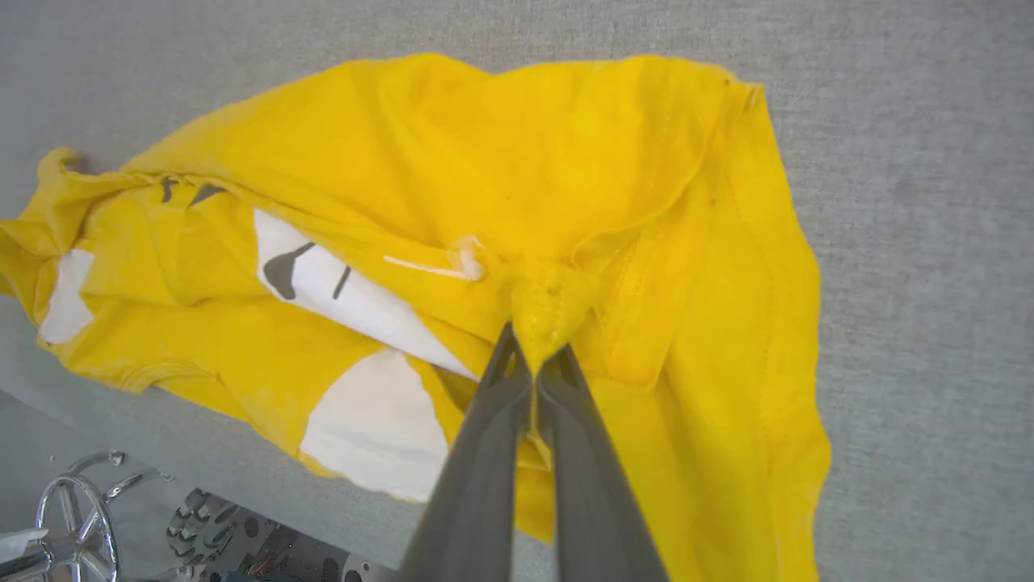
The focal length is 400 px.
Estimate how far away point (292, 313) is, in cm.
16.0
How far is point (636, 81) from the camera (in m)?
0.113
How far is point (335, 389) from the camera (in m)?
0.143
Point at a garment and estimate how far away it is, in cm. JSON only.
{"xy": [502, 162], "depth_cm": 12.5}
